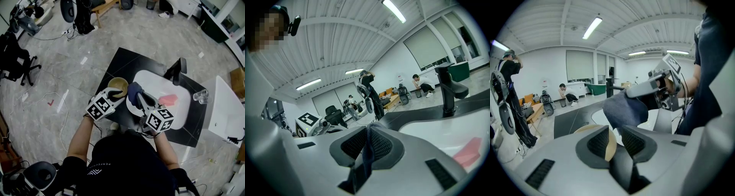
**Question:** Given the cloth at [624, 109] and the surface at [574, 49], return the one farther from the camera.
**Answer:** the surface at [574, 49]

**Question:** Along the viewing direction, how far away is the surface at [561, 74]?
**Answer:** 2.18 m

**Question:** depth of the surface at [594, 88]
**Answer:** 2.90 m

**Question:** Would you say the surface at [565, 105] or the surface at [583, 70] is farther from the camera?
**Answer:** the surface at [583, 70]

**Question:** Distance from camera to the surface at [627, 114]: does it exceed 0.1 m? Return a boolean.
**Answer:** true

**Question:** how about the surface at [589, 75], is it farther than 2 m from the camera
Return a boolean.
**Answer:** true

**Question:** Find the real distance, not the image one, between the cloth at [624, 109] and the surface at [583, 70].
**Answer:** 3.72 m

